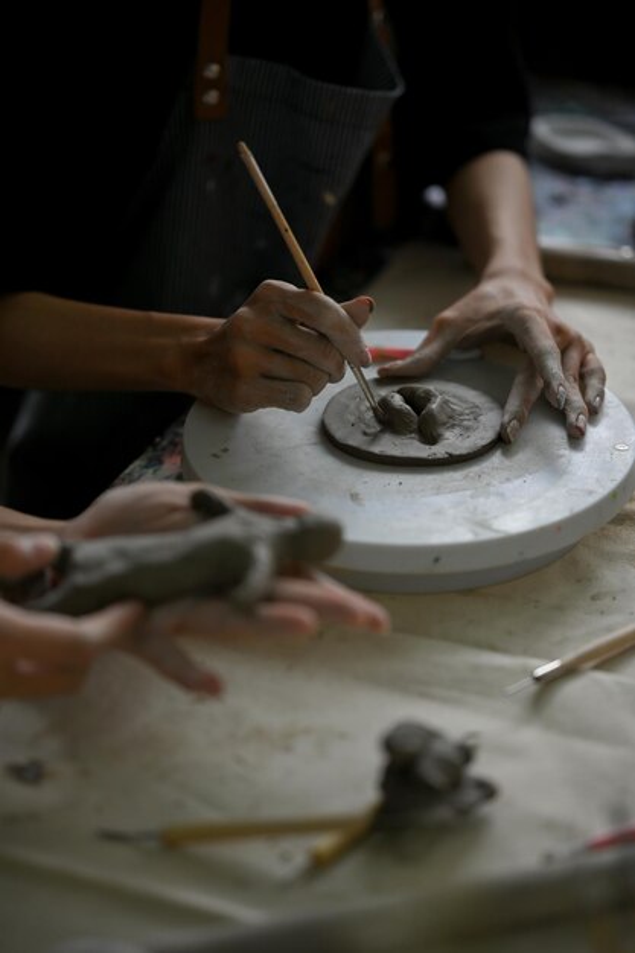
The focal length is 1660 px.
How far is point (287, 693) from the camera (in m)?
0.837
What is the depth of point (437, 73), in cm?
131.0
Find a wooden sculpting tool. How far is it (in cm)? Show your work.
Pixel: (296, 254)
Edge pixels: (241, 142), (381, 416)
Size in the image = sqrt((381 - 241)^2 + (416 - 142)^2) = 308 px
Real size: about 18.0 cm
Depth = focal length * real size / size in the image = 1660 * 18.0 / 308 = 97.0 cm
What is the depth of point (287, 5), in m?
1.173
